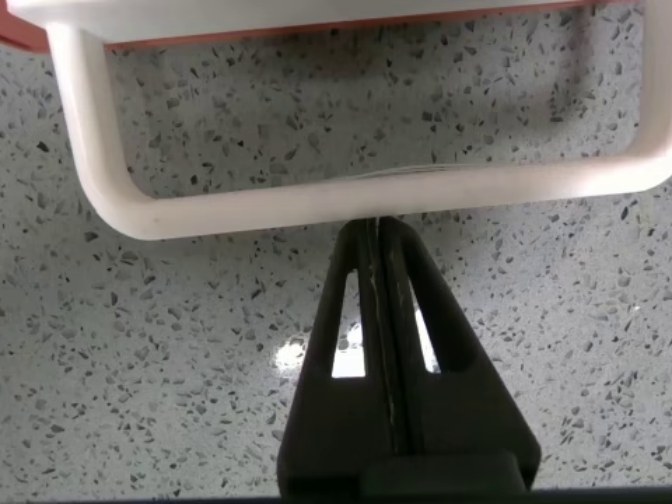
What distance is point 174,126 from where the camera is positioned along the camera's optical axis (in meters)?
0.144

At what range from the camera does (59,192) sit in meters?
0.147

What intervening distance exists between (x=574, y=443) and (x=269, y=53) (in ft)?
0.587

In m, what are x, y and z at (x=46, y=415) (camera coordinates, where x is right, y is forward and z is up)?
(-0.103, 0.161, -0.058)

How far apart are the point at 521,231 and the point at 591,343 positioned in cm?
5.1

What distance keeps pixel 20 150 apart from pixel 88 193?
0.200 feet

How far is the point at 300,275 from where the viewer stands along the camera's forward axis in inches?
6.11

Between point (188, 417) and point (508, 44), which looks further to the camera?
point (188, 417)

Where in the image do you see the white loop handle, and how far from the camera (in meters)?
(251, 210), 0.103 meters

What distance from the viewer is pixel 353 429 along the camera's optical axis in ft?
0.223

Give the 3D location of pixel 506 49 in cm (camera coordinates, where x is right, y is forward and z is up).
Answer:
(5.5, 14.4, 6.5)

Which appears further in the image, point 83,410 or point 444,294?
point 83,410

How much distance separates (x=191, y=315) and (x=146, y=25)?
0.298ft

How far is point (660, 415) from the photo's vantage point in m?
0.171

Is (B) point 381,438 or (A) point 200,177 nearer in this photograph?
(B) point 381,438

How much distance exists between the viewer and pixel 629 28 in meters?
0.144

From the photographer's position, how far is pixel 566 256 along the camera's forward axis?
0.158 meters

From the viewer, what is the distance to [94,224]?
149 millimetres
